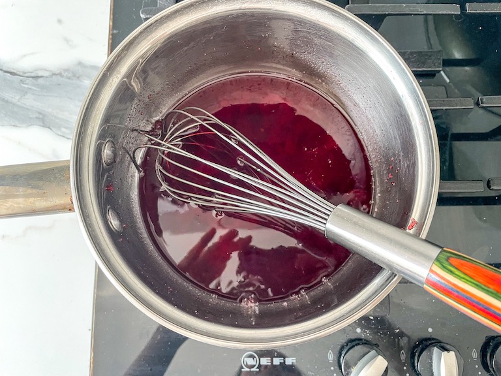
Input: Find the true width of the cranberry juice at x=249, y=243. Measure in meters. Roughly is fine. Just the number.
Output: 0.15
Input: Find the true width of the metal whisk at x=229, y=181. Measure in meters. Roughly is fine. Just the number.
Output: 0.05
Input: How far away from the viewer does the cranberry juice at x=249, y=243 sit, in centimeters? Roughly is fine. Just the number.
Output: 37
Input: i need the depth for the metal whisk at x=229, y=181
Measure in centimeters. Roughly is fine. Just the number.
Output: 38
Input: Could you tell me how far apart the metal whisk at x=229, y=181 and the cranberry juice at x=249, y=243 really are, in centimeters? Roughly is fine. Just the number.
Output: 4
